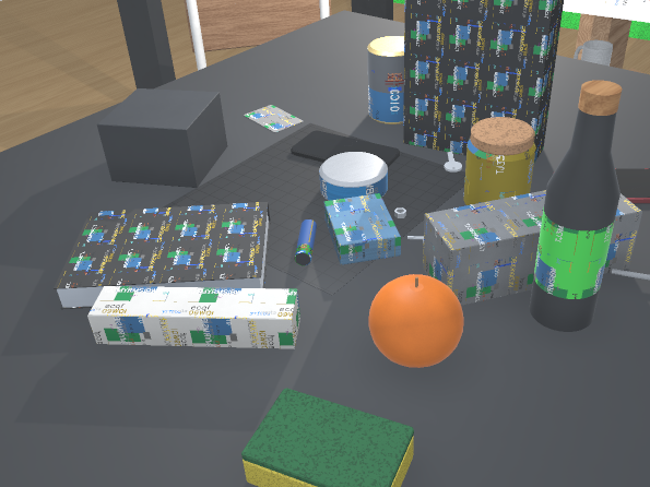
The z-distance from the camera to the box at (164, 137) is 879 millimetres.
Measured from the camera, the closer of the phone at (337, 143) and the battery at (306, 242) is the battery.
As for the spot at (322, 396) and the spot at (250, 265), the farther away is the spot at (250, 265).
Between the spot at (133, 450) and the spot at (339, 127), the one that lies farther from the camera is the spot at (339, 127).
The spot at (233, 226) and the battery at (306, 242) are 86 millimetres apart.
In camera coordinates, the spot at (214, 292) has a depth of 676 millimetres.
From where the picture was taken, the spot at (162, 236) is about 776 millimetres away.
